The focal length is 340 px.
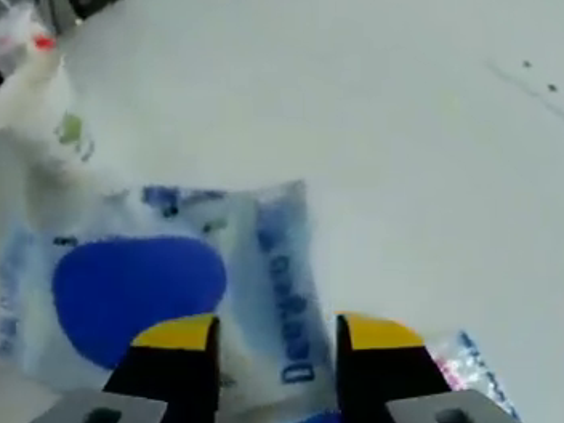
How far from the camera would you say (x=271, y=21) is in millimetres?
296

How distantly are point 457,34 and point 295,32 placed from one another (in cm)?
15.7

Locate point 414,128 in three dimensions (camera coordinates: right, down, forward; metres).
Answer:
(0.089, -0.053, 0.212)

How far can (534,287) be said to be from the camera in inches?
5.94

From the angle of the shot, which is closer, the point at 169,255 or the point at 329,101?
the point at 169,255

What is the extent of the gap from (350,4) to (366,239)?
258mm

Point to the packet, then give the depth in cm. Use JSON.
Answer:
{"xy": [220, 237], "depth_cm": 17.8}

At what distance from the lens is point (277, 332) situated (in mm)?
146

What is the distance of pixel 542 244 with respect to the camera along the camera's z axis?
0.529 feet

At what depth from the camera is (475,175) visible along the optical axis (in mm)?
190

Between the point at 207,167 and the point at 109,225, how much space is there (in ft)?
0.240

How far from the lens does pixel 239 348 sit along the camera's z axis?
0.147m

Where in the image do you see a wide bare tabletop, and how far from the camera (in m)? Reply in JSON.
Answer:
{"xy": [460, 77], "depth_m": 0.232}

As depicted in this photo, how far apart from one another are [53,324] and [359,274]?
0.180 meters

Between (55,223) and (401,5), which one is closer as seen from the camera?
(55,223)

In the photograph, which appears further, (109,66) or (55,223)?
(109,66)

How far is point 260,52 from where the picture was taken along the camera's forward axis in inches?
10.65

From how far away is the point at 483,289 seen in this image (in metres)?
0.157

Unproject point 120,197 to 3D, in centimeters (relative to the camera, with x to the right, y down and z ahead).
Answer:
(-10.1, -0.6, 19.7)
